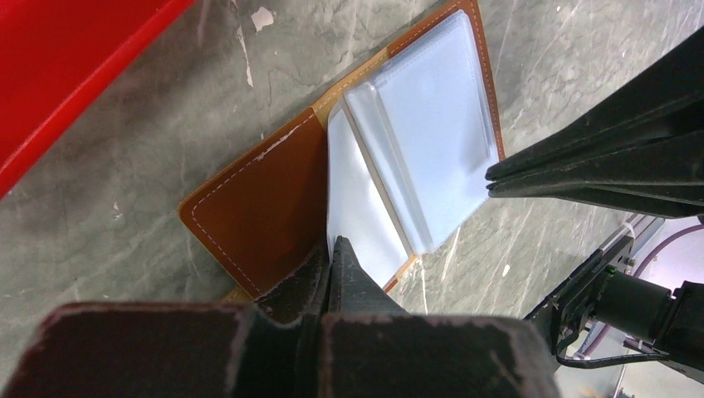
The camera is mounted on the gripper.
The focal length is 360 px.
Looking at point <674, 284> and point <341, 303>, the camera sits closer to point <341, 303>.
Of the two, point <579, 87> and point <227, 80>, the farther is point <579, 87>.
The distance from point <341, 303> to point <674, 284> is 30 in.
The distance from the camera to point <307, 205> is 6 in.
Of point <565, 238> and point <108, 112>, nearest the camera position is point <108, 112>.
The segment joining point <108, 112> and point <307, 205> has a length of 3 in.
